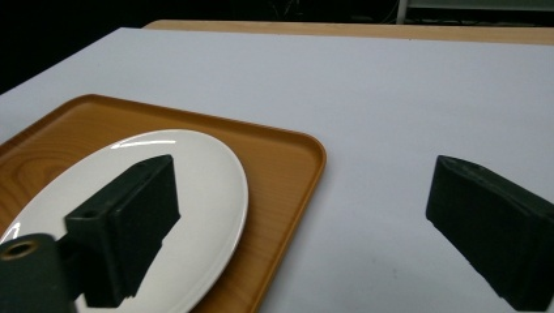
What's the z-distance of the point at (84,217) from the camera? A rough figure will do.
approx. 0.06 metres
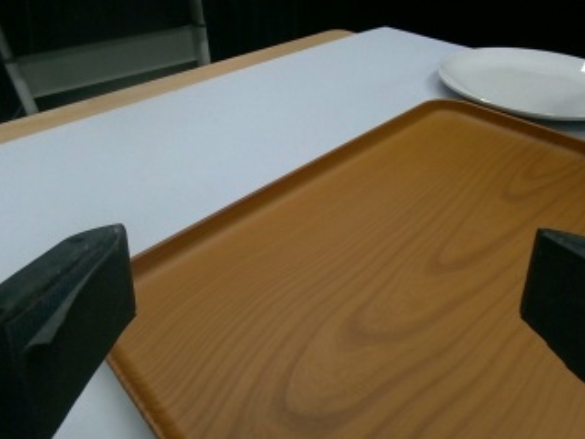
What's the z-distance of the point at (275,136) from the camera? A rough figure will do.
approx. 0.37 metres
